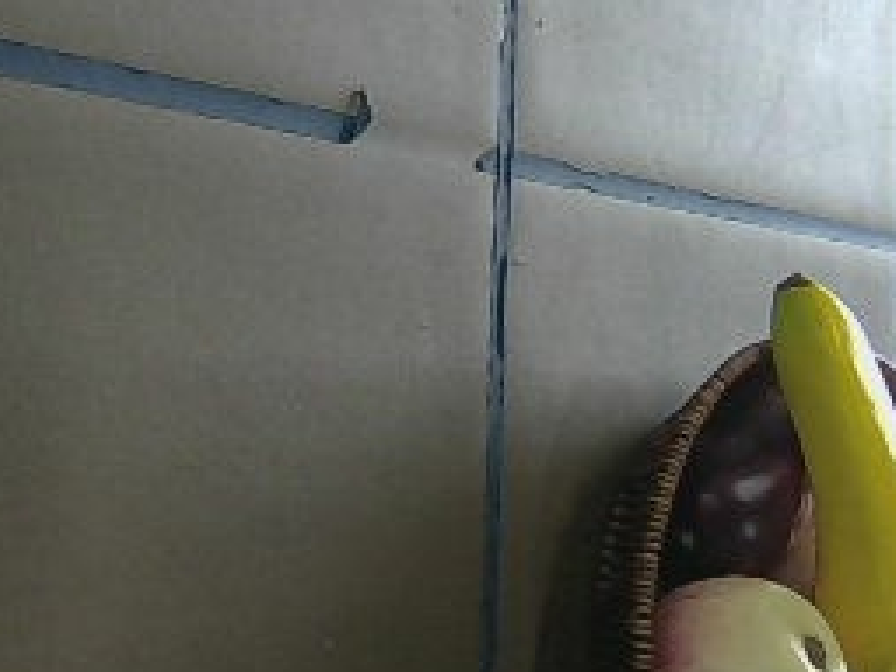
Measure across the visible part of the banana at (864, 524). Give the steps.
Actual size: about 15.8 cm
Endpoints: (822, 284), (889, 666)
Size in the image = sqrt((889 - 822)^2 + (666 - 284)^2) = 388 px
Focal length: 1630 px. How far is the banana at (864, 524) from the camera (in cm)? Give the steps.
Depth = focal length * actual size / size in the image = 1630 * 15.8 / 388 = 66.4 cm
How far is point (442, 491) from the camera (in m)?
0.59
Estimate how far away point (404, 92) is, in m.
0.57
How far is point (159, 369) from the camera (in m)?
0.48
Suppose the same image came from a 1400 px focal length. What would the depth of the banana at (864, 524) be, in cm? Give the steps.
Depth = focal length * actual size / size in the image = 1400 * 15.8 / 388 = 57.0 cm
